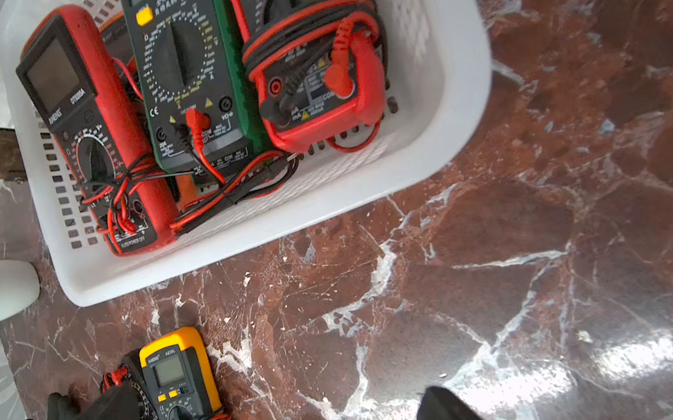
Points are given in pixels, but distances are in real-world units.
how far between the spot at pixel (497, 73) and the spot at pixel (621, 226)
10.1 centimetres.
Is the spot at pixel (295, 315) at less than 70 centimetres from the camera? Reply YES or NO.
YES.
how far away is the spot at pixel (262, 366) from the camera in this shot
31.0 centimetres.
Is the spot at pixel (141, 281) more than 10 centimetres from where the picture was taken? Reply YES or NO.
YES.
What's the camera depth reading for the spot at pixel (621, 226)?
20.5 centimetres.
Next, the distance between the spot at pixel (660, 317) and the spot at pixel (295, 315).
22.3 centimetres.
